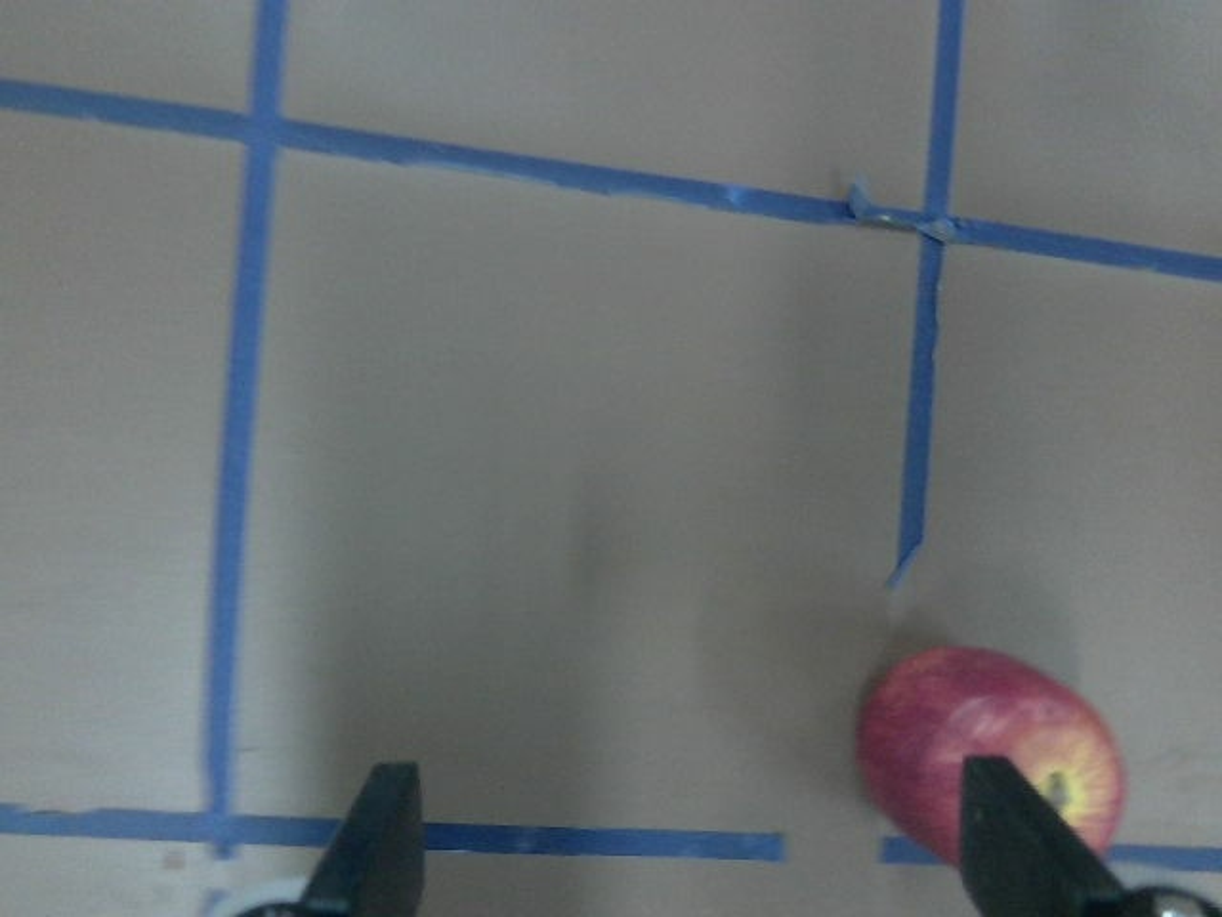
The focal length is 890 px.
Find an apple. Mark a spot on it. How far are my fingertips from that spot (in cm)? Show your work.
Where the fingertips would meet: at (684, 779), depth ≈ 16.0 cm
Apple: at (948, 705), depth ≈ 29.2 cm
Ahead = object depth - fingertip depth = 29.2 - 16.0 = 13.2 cm
Right of the fingertips ≈ 9.7 cm
Down from the fingertips ≈ 2.3 cm
Total distance = √(ahead² + right² + down²) = √(13.2² + 9.7² + 2.3²) = 16.5 cm
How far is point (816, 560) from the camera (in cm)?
33.1
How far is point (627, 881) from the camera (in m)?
0.320
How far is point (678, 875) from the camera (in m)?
0.323
